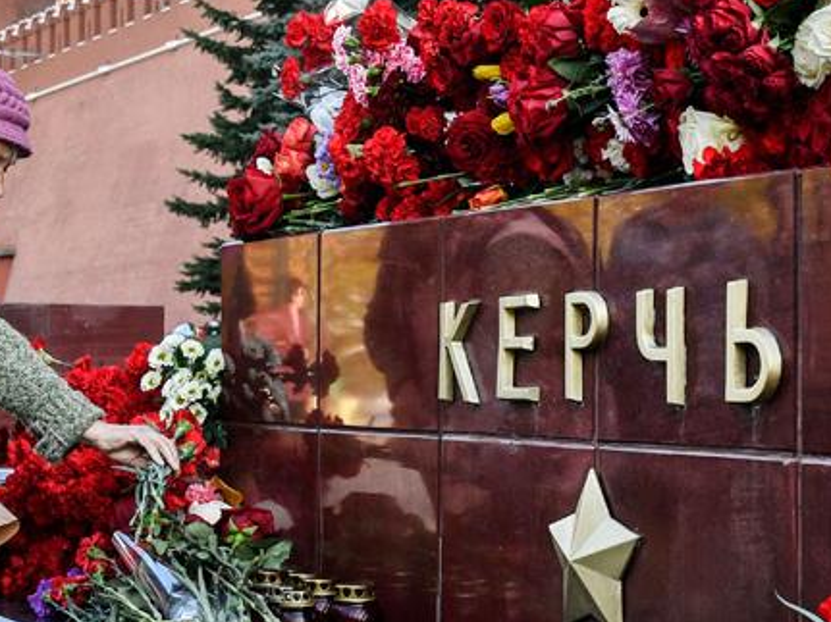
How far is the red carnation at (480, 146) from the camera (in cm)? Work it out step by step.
Edges: (445, 149), (518, 149)
True size ~ 13.8 cm
Size in pixels = 518 - 445 = 73 px
Focal length ~ 1880 px
Distance = focal length * true size / size in pixels = 1880 * 13.8 / 73 = 355.4 cm
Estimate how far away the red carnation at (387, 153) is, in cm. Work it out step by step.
Edges: (379, 127), (411, 181)
True size ~ 12.6 cm
Size in pixels = sqrt((411 - 379)**2 + (181 - 127)**2) = 63 px
Distance = focal length * true size / size in pixels = 1880 * 12.6 / 63 = 376.0 cm
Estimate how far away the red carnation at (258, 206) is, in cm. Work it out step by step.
Edges: (254, 165), (254, 238)
True size ~ 16.2 cm
Size in pixels = 238 - 165 = 73 px
Distance = focal length * true size / size in pixels = 1880 * 16.2 / 73 = 417.2 cm
